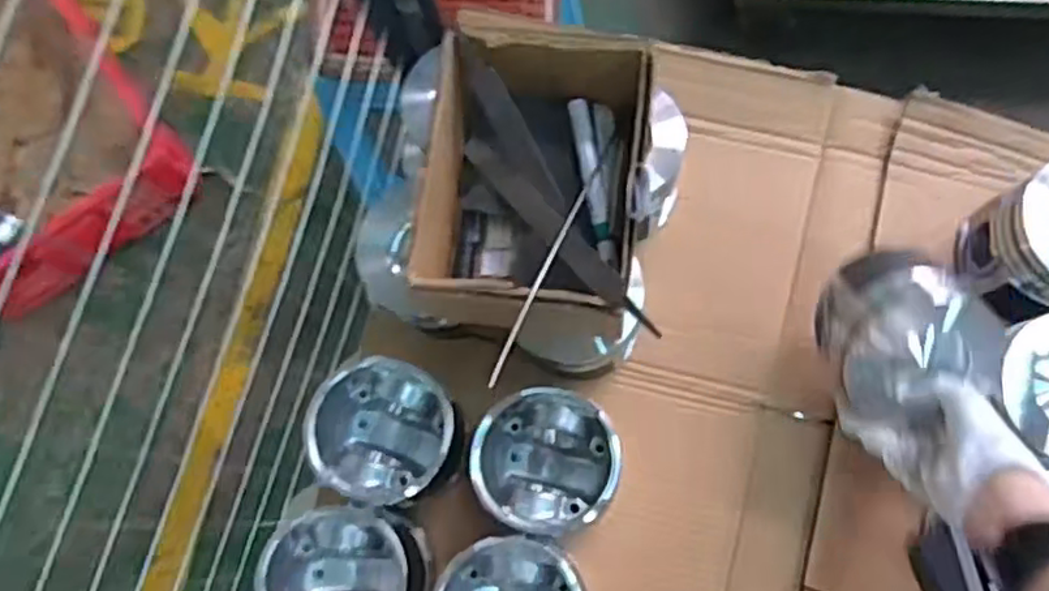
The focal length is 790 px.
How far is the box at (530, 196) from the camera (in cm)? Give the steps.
Edge pixels: (551, 26), (553, 370)
True size ≈ 25.0 cm
Apparent size = sqrt((553 - 551)^2 + (370 - 26)^2) = 344 px
Depth = focal length * true size / apparent size = 790 * 25.0 / 344 = 57.4 cm
